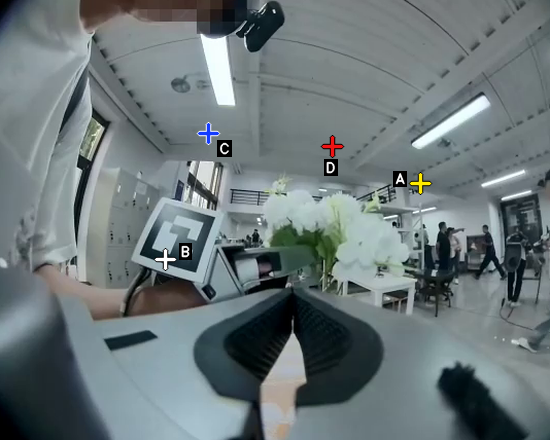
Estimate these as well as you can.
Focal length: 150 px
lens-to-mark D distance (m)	2.55
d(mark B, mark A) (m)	5.02
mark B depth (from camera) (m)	0.12
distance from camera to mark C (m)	2.47
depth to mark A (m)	3.03
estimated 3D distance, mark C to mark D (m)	2.26
